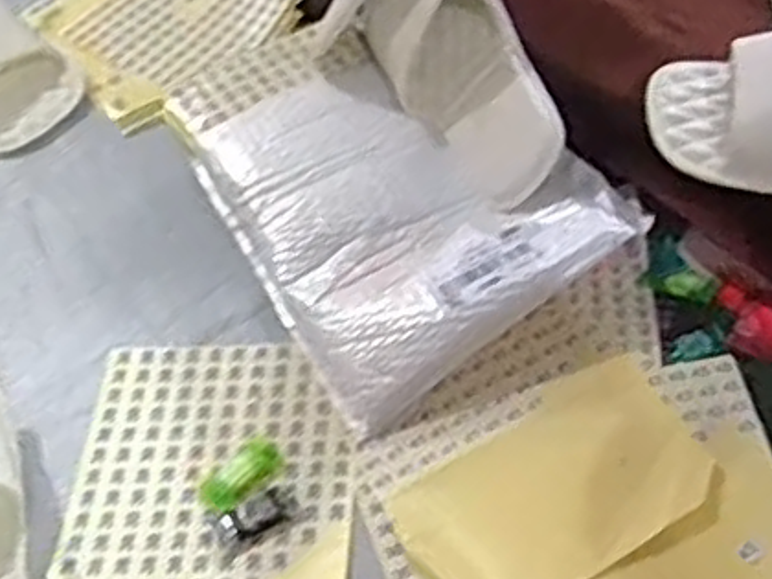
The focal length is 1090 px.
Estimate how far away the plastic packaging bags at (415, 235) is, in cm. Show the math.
Edge pixels: (351, 424), (633, 206)
Actual span: about 23.7 cm
Span in the image = sqrt((633 - 351)^2 + (424 - 206)^2) = 356 px
Depth = focal length * actual span / span in the image = 1090 * 23.7 / 356 = 72.6 cm
